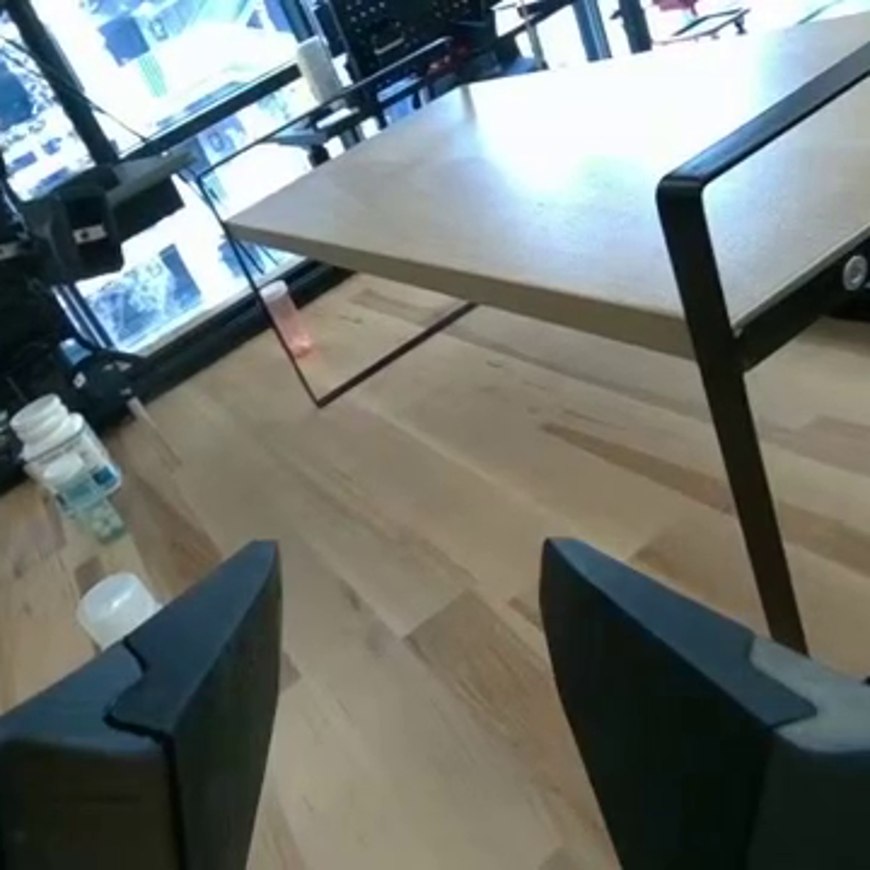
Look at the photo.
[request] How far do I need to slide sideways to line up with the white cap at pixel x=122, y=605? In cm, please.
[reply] 11.3 cm left, roughly.
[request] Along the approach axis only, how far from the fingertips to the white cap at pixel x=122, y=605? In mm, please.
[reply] Still 205 mm.
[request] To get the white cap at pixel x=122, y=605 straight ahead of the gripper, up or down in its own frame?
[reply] Move down.
